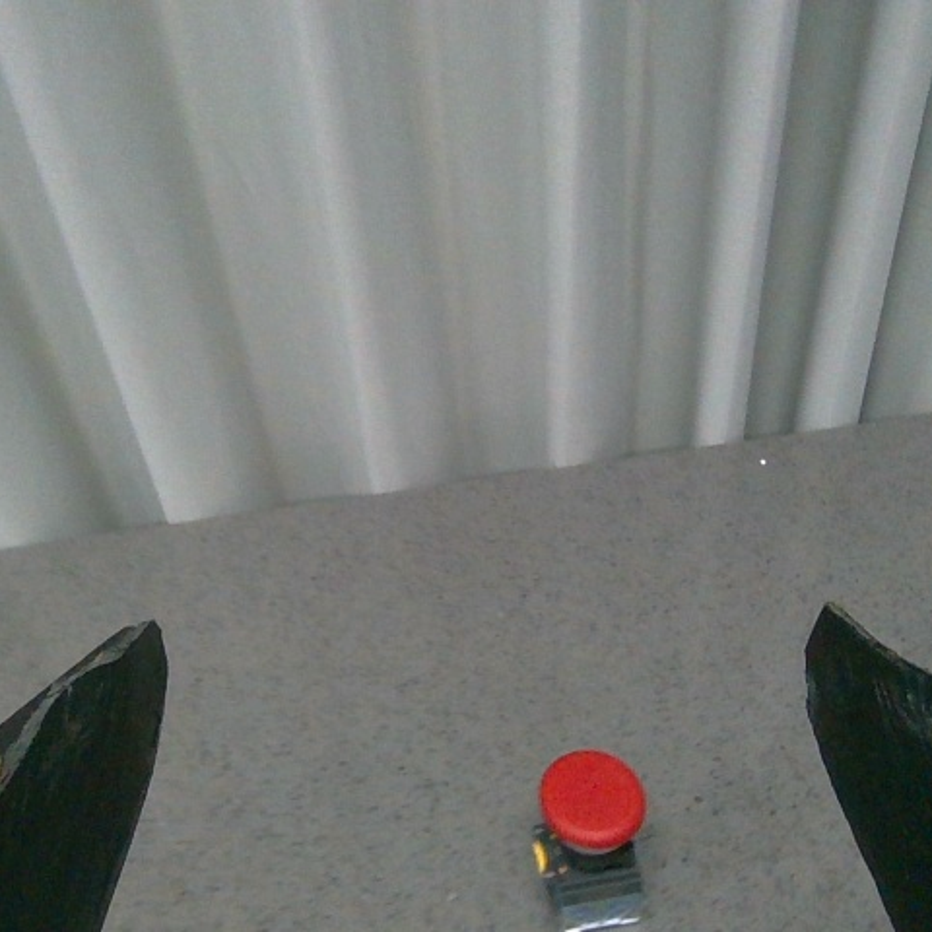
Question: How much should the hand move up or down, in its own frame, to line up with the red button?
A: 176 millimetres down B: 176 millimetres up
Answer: A: 176 millimetres down

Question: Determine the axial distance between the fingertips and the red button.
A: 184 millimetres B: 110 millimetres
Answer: B: 110 millimetres

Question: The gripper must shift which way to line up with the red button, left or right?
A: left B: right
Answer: B: right

